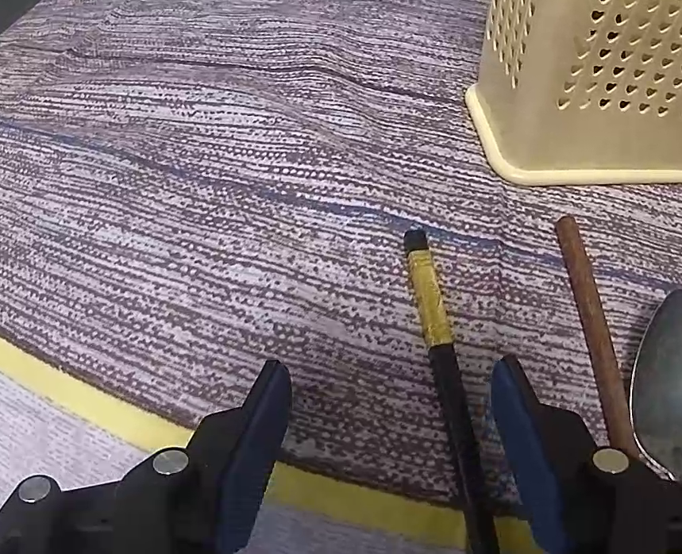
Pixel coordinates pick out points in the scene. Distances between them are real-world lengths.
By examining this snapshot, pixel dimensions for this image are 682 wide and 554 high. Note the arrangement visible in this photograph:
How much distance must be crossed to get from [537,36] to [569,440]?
4.57 inches

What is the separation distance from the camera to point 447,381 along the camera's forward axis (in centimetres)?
13.0

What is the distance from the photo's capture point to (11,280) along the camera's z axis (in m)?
0.15

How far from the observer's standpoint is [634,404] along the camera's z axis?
0.383 ft

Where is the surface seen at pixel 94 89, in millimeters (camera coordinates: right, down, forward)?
(-126, -91, 210)

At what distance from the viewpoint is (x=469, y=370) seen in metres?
0.13

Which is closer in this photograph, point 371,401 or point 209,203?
point 371,401

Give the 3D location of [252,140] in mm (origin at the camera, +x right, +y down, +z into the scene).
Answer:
(-36, -53, 185)

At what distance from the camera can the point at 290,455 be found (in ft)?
0.40

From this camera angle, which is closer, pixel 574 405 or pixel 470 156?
pixel 574 405

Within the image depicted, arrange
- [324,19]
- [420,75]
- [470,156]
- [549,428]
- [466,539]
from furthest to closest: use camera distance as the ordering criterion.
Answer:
[324,19] → [420,75] → [470,156] → [466,539] → [549,428]

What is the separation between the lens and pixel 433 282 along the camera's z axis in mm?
147

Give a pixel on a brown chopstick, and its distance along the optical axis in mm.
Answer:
(588,330), 137 mm

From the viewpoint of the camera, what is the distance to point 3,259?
15.6cm

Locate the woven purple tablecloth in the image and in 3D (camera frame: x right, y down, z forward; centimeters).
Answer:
(233, 109), at (-4.7, -7.0, 19.5)

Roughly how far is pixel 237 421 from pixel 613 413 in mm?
102

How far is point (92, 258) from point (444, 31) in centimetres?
20.5

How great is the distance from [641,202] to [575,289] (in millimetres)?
59

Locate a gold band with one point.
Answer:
(432, 298)

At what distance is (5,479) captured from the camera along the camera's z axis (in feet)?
0.37

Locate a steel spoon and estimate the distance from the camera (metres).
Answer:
[679, 385], 0.111 metres
